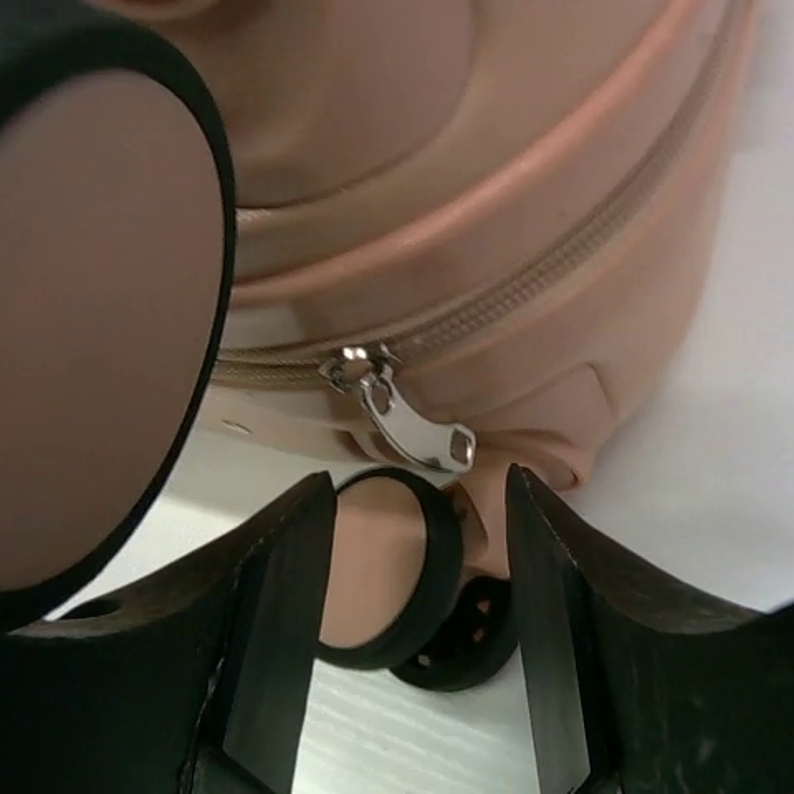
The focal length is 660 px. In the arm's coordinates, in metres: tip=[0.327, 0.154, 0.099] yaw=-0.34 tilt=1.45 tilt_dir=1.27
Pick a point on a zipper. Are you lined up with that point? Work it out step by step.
Zipper: pixel (432, 445)
Spot straight below the gripper: (458, 527)
Gap right in the image ~ 0.004 m
Gap up in the image ~ 0.009 m
Image right, in the arm's axes = (cos(yaw), sin(yaw)) = (cos(-0.34), sin(-0.34)) = (0.943, -0.333)
Image up, in the arm's axes = (-sin(yaw), cos(yaw)) = (0.333, 0.943)
Move = gap right * image right + gap up * image up = 0.004 * (0.943, -0.333) + 0.009 * (0.333, 0.943) = (0.007, 0.007) m
New position = tip + move = (0.327, 0.154) + (0.007, 0.007) = (0.334, 0.161) m
Length of the move = sqrt(0.007**2 + 0.007**2) = 0.010 m
Lined up (within 0.02 m)? 0.010 < 0.02, so yes
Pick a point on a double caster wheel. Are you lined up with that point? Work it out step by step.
Double caster wheel: pixel (477, 640)
Spot straight below the gripper: (458, 527)
Gap right in the image ~ -0.008 m (measured parallel to the ground, though from here the point appears right of the landing spot)
Gap up in the image ~ -0.021 m
Image right, in the arm's axes = (cos(yaw), sin(yaw)) = (cos(-0.34), sin(-0.34)) = (0.943, -0.333)
Image up, in the arm's axes = (-sin(yaw), cos(yaw)) = (0.333, 0.943)
Move = gap right * image right + gap up * image up = -0.008 * (0.943, -0.333) + (-0.021) * (0.333, 0.943) = (-0.015, -0.017) m
New position = tip + move = (0.327, 0.154) + (-0.015, -0.017) = (0.312, 0.137) m
Length of the move = sqrt((-0.015)**2 + (-0.017)**2) = 0.023 m
Lined up (within 0.02 m)? 0.023 >= 0.02, so no
